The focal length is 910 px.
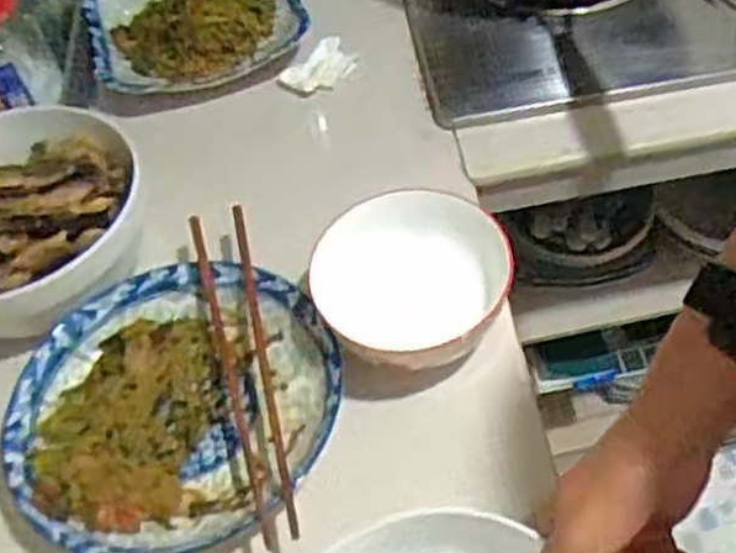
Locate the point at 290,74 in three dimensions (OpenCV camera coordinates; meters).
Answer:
(-0.063, -0.171, 0.774)

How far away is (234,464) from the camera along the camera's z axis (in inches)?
22.82

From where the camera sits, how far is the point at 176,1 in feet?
2.574

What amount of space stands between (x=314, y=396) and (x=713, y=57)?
1.432 feet

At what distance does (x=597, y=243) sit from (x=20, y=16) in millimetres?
570

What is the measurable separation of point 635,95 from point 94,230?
16.84 inches

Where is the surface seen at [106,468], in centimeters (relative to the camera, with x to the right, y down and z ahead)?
(-15.2, 11.2, 57.4)

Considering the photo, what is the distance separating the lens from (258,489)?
22.27 inches

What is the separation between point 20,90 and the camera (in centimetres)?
72.0

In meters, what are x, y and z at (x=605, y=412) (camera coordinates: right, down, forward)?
(0.336, 0.189, 1.257)

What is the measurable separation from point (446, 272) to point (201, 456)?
0.200 m

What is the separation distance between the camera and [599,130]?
2.316 feet

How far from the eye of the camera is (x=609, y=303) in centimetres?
98.8

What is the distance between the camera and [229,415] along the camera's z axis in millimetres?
599

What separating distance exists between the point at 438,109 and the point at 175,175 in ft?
0.838

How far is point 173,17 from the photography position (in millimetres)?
786

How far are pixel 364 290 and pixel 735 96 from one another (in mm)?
344

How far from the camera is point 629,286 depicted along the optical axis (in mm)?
983
